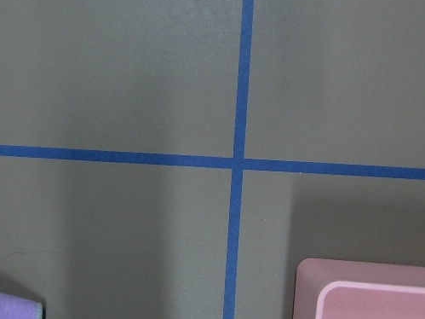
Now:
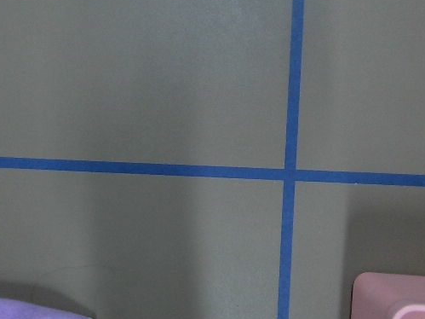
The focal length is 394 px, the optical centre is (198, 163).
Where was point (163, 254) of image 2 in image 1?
[114, 240]
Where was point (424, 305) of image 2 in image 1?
[349, 281]
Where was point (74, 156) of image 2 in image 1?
[27, 142]
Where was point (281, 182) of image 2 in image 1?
[229, 170]
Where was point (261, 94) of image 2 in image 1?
[212, 85]
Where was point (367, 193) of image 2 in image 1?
[311, 182]
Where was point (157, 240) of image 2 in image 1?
[108, 225]
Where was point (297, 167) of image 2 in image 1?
[245, 156]
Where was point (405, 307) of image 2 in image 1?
[331, 283]
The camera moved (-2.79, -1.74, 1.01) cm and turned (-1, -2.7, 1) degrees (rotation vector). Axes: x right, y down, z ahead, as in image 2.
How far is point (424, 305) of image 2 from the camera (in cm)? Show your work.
In image 1: (349, 281)
Lens distortion: small
Corrected for the turn = (349, 281) rotated by (1, 2.7, -1) degrees = (372, 273)
Shift in x = 372 - 424 = -52 px
Pixels from centre = 372 - 198 = 174 px
Depth = (focal length * move right - pixels from centre * move ahead) / shift = (394 * (-2.79) - 174 * 1.01) / (-52) = (-1099.26 - 175.74) / (-52) = -1275 / (-52) = 24.5 cm
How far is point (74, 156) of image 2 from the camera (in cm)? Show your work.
In image 1: (27, 142)
Lens distortion: small
Corrected for the turn = (27, 142) rotated by (1, 2.7, -1) degrees = (48, 138)
Shift in x = 48 - 74 = -26 px
Pixels from centre = 48 - 198 = -150 px
Depth = (focal length * move right - pixels from centre * move ahead) / shift = (394 * (-2.79) - (-150) * 1.01) / (-26) = (-1099.26 - (-151.5)) / (-26) = -947.76 / (-26) = 36.5 cm
